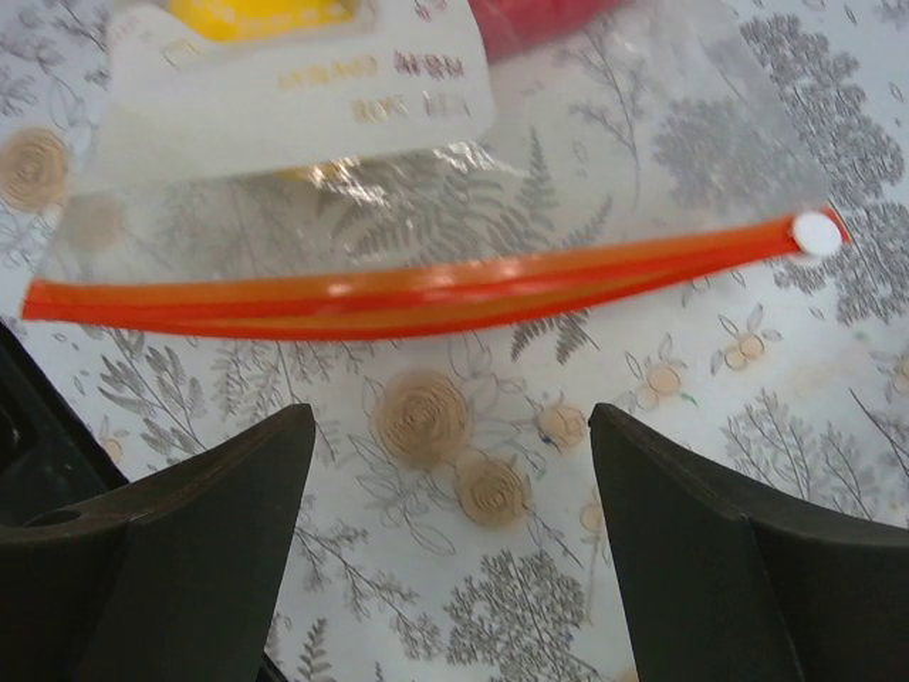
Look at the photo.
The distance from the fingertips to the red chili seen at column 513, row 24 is 18.1 centimeters.
